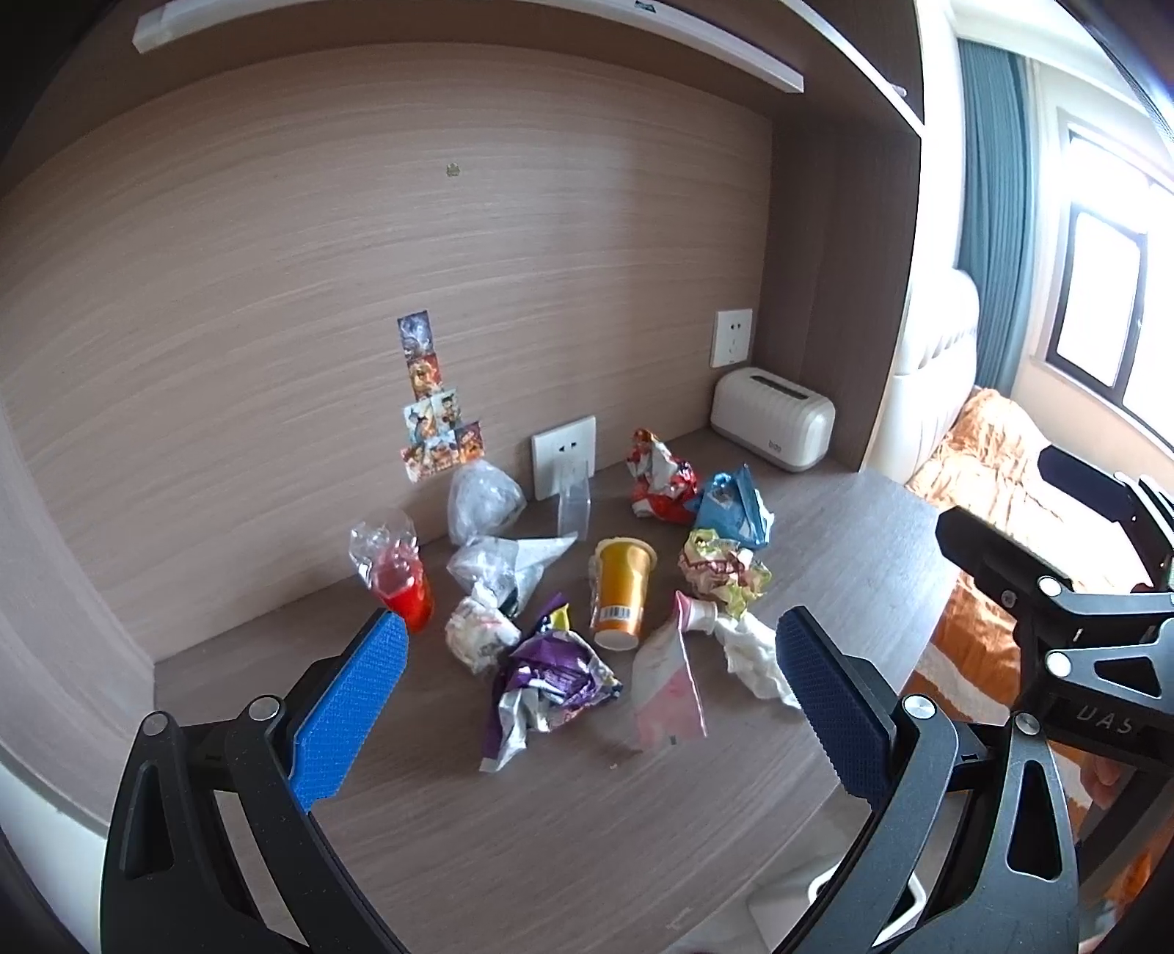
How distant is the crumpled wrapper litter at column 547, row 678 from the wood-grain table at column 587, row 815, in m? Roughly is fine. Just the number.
0.11
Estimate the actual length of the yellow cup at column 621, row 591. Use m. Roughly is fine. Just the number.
0.10
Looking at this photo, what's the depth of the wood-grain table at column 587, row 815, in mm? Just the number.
254
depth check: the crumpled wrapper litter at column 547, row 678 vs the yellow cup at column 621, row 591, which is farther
yellow cup
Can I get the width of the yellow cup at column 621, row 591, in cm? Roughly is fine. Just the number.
5
